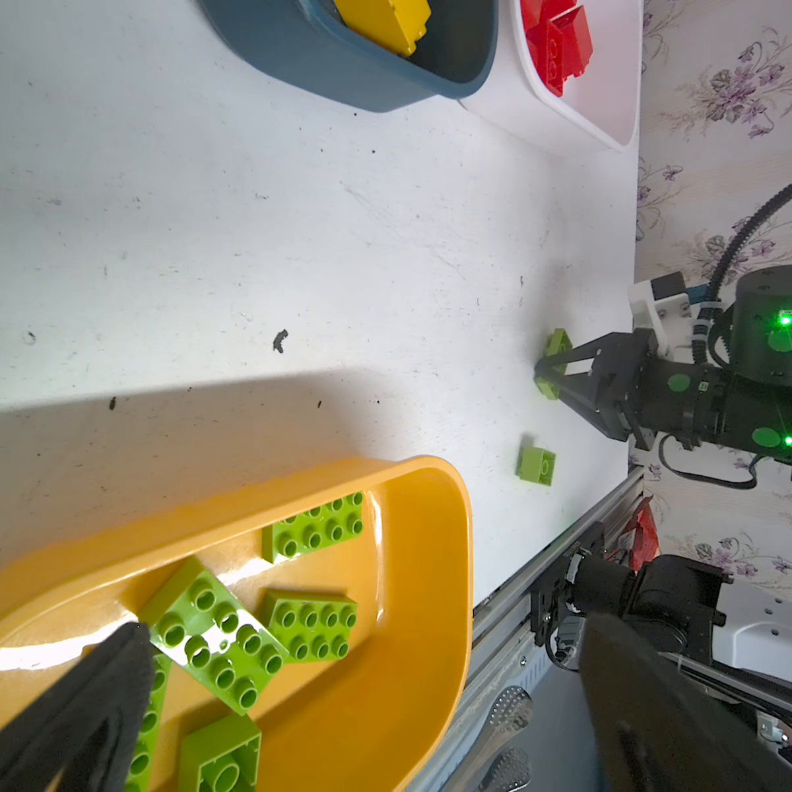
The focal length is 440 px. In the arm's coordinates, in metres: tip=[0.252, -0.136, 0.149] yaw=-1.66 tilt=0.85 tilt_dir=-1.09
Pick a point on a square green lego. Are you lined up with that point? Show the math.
Square green lego: pixel (535, 466)
Where the gripper would land if lowered straight down: (217, 541)
Gap right in the picture: about 0.339 m
Gap up in the picture: about -0.035 m (as if seen from straight overhead; perspective puts the point's pixel above the landing spot)
Picture right, in the arm's axes = (cos(yaw), sin(yaw)) = (cos(-1.66), sin(-1.66)) = (-0.089, -0.996)
Picture up, in the arm's axes = (-sin(yaw), cos(yaw)) = (0.996, -0.089)
Move = gap right * picture right + gap up * picture up = 0.339 * (-0.089, -0.996) + (-0.035) * (0.996, -0.089) = (-0.065, -0.335) m
New position = tip + move = (0.252, -0.136) + (-0.065, -0.335) = (0.187, -0.471) m
Distance to move = sqrt((-0.065)^2 + (-0.335)^2) = 0.341 m
Lined up (within 0.02 m)? 0.341 >= 0.02, so no
